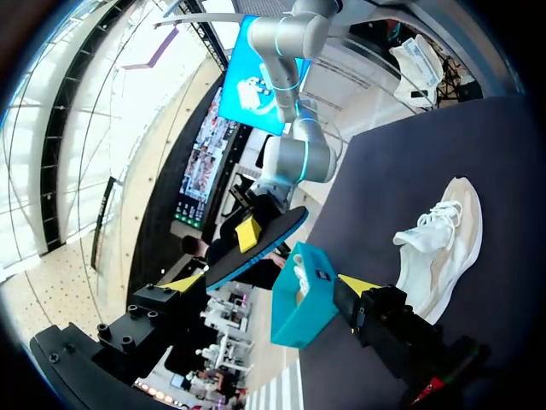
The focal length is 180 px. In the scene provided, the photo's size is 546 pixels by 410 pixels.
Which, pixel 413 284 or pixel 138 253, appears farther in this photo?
pixel 138 253

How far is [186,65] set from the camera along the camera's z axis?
3.68m

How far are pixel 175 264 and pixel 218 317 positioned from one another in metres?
3.76

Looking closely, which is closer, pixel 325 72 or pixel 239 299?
pixel 325 72

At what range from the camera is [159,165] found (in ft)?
16.53

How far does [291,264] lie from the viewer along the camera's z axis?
0.85 metres

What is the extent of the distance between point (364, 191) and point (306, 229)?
3665 millimetres

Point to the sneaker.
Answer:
(444,243)

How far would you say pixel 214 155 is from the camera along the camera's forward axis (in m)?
6.64

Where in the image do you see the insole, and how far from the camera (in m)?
[260,246], 0.174 m

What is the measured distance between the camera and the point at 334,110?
14.854 feet

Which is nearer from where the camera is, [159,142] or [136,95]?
[136,95]

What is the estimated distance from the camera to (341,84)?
3185mm

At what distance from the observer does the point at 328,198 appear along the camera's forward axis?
1.03 metres

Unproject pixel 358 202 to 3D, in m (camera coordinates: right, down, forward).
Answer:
(0.350, -0.030, 0.662)

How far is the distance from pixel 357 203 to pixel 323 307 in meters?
0.42

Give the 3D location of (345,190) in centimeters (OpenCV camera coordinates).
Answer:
(36.6, -9.1, 82.7)

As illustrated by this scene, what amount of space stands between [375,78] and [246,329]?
300.77 inches

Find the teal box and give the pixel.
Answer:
(303,295)

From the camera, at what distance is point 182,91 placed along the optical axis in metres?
4.46
